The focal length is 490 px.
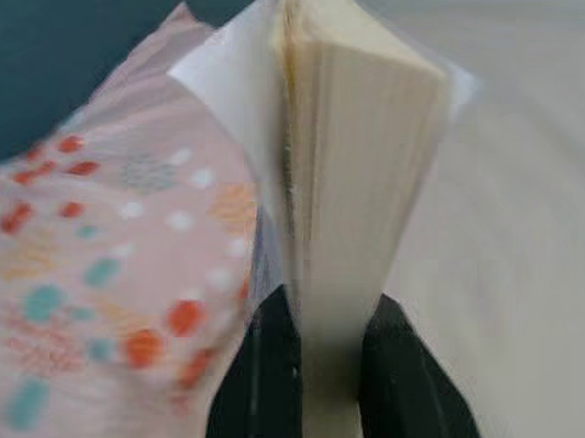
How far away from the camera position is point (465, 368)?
37.8cm

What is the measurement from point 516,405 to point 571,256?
6.02 inches

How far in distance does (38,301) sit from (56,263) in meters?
0.033

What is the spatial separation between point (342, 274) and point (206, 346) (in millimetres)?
361

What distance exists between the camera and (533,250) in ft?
1.459

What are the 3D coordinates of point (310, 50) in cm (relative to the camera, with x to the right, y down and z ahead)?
(0.2, -2.3, 6.7)

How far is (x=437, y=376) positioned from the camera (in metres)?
0.074

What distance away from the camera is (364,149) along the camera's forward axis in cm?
7.2

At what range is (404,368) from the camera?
0.074m

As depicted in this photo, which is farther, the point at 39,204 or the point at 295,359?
the point at 39,204

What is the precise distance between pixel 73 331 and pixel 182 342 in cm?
8.3

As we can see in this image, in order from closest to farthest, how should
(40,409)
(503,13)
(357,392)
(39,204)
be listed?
(357,392)
(40,409)
(39,204)
(503,13)

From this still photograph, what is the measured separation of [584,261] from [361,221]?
42.6cm

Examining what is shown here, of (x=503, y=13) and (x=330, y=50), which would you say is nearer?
(x=330, y=50)

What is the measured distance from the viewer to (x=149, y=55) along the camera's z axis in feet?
2.135

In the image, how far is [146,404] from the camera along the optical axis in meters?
0.378

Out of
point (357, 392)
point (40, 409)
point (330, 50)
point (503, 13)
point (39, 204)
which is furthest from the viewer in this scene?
point (503, 13)

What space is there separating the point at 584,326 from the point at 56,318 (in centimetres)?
40.5

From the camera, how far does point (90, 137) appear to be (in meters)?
0.514

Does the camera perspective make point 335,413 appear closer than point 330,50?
No

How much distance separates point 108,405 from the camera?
36.0 cm

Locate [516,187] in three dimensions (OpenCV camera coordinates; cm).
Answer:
(22.5, -3.1, 50.3)

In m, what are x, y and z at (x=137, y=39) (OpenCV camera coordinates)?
(-0.211, -0.244, 0.677)
